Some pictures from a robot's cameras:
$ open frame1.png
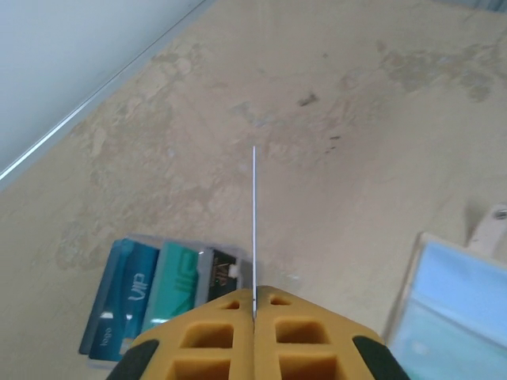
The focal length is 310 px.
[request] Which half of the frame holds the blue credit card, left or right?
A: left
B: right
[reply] A: left
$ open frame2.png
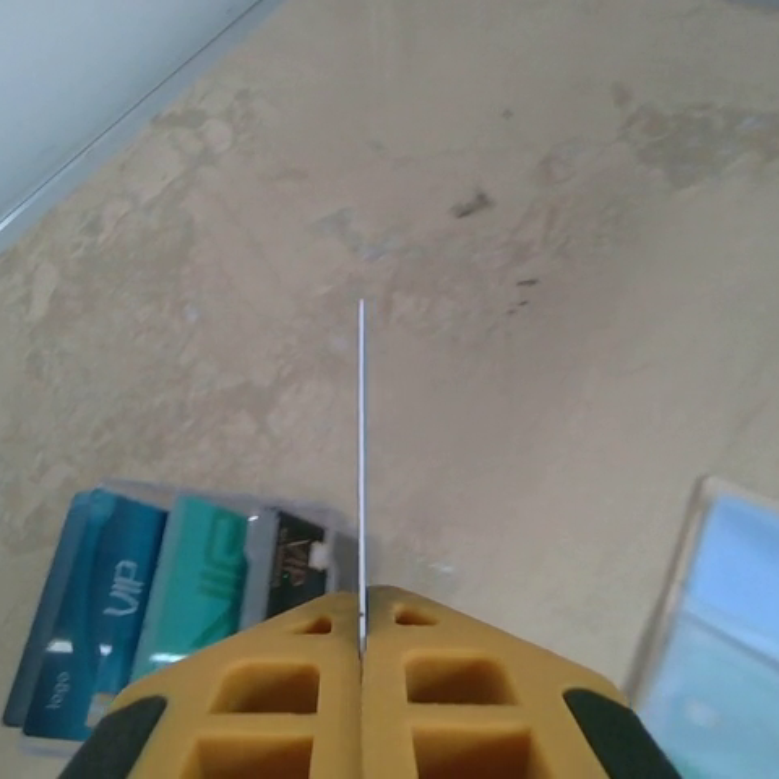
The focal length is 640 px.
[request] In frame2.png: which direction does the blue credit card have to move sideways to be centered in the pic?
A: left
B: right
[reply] B: right
